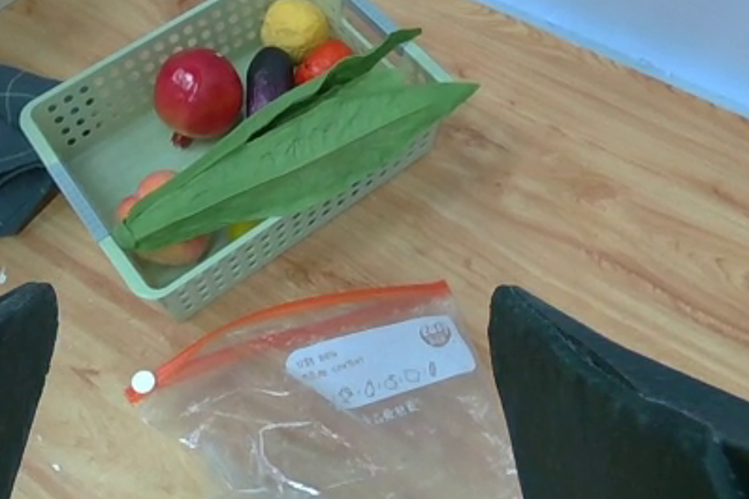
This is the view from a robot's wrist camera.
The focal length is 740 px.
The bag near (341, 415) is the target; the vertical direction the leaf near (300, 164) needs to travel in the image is down.
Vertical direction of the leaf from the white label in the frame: up
